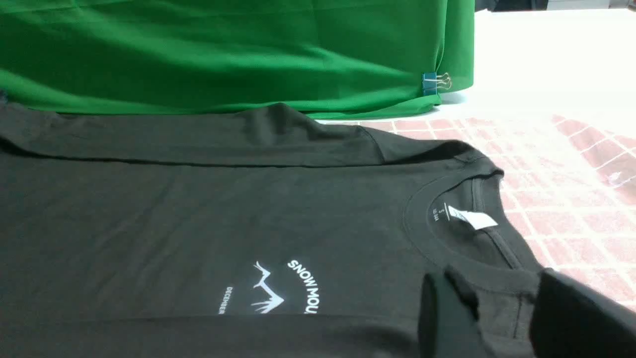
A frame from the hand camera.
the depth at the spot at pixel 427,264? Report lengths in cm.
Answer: 38.2 cm
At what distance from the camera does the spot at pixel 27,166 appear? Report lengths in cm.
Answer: 56.5 cm
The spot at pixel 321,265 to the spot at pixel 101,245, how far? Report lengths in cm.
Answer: 20.9 cm
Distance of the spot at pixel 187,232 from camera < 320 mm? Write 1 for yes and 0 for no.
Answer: 0
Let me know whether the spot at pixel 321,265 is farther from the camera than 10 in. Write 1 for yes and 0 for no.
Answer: 1
